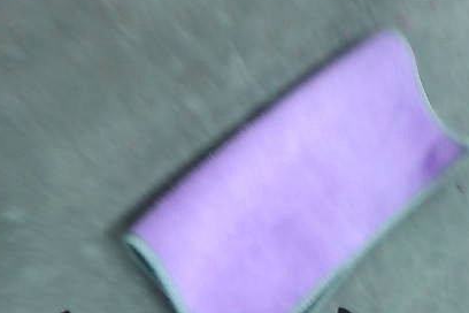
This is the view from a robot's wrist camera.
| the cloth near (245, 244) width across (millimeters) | 114 |
